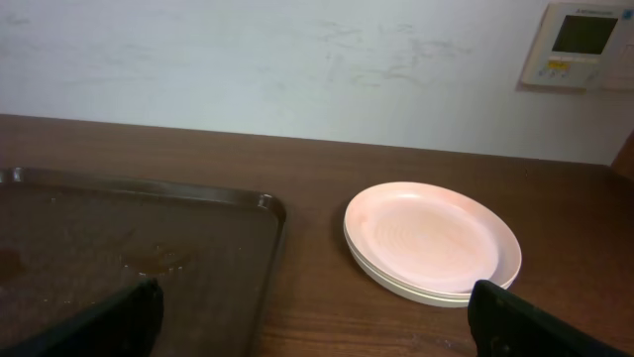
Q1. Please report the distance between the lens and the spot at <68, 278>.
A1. Approximately 29.6 centimeters

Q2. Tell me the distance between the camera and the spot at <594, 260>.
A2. Approximately 37.6 centimeters

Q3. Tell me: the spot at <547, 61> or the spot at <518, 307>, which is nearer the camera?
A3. The spot at <518, 307>

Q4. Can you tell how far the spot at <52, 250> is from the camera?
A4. Approximately 32.4 centimeters

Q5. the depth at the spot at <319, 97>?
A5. Approximately 58.6 centimeters

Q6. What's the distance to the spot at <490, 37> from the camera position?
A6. Approximately 52.2 centimeters

